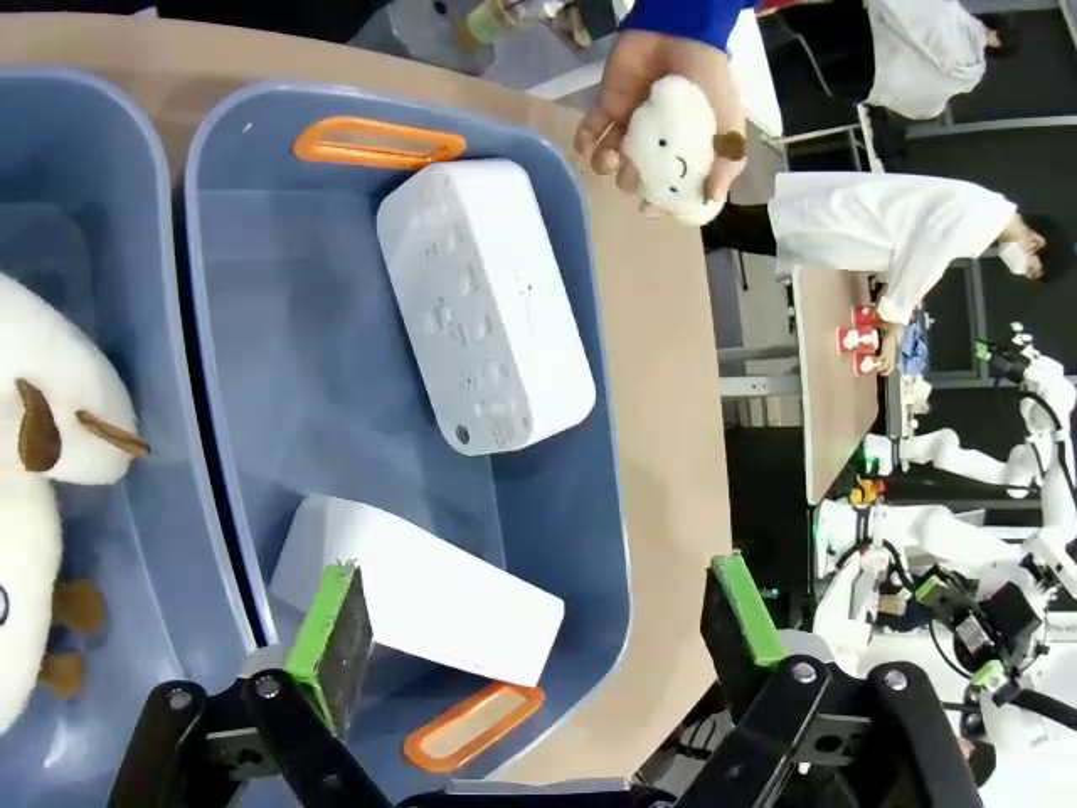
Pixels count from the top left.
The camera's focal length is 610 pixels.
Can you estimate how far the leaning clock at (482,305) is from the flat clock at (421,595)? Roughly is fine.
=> ~13 cm
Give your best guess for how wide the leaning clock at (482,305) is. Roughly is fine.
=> ~8 cm
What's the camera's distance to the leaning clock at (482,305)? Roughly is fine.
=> ~27 cm
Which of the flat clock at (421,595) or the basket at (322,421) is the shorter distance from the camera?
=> The flat clock
